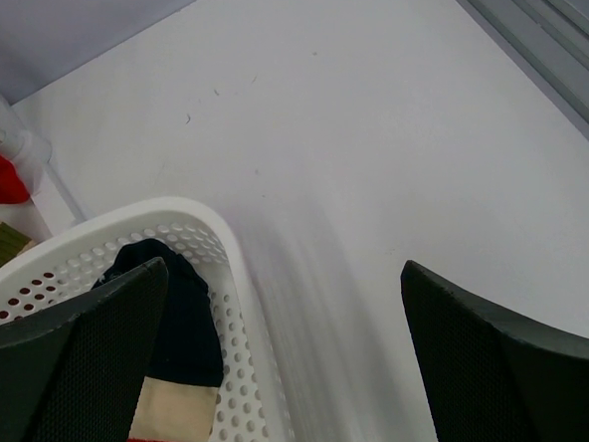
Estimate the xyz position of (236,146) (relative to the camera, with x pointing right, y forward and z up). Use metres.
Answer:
(-0.057, 0.383, 0.073)

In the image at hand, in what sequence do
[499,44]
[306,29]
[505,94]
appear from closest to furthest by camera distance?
[505,94], [499,44], [306,29]

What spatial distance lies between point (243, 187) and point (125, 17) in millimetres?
362

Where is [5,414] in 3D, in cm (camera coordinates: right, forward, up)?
(-5.0, 6.6, -3.3)

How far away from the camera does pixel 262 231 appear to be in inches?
13.06

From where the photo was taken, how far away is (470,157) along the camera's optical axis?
0.991 feet

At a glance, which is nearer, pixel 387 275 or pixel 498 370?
pixel 498 370

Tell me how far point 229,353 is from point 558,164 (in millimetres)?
276

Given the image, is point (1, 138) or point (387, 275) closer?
point (387, 275)

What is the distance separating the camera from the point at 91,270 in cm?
30.2

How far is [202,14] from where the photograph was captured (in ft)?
1.636

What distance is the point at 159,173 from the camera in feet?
1.314

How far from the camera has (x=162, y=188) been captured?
0.390 metres

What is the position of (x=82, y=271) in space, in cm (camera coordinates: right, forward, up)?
(-16.6, 30.1, -3.9)

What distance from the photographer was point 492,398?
0.276ft

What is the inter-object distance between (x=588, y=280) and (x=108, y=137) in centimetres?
47.1

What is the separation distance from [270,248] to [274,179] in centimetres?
6.6

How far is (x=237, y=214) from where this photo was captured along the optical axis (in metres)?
0.347

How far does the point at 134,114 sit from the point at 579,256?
44.9 centimetres

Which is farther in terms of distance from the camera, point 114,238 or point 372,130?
point 372,130

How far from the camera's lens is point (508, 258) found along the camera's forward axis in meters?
0.262

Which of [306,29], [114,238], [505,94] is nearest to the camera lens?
[114,238]

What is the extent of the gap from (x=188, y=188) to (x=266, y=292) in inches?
5.48
